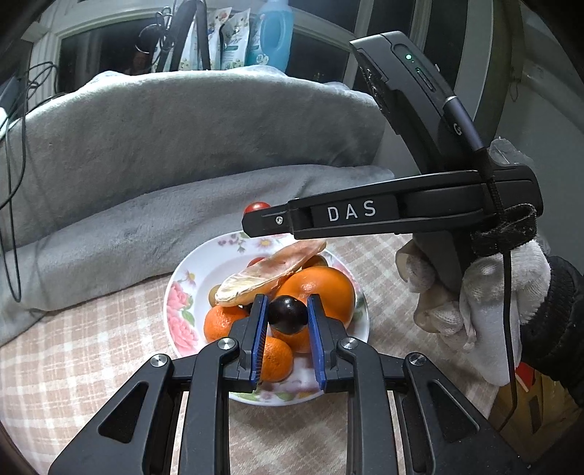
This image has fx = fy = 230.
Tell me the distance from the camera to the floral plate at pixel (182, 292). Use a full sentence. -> The depth of the floral plate at pixel (182, 292) is 7.0 inches.
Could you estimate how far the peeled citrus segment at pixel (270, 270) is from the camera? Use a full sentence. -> The distance between the camera and the peeled citrus segment at pixel (270, 270) comes out to 6.8 inches.
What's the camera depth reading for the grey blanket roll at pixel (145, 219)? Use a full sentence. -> The scene depth at the grey blanket roll at pixel (145, 219) is 7.4 inches.
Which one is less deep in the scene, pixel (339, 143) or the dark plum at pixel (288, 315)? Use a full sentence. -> Between pixel (339, 143) and the dark plum at pixel (288, 315), the one that comes first in depth is the dark plum at pixel (288, 315).
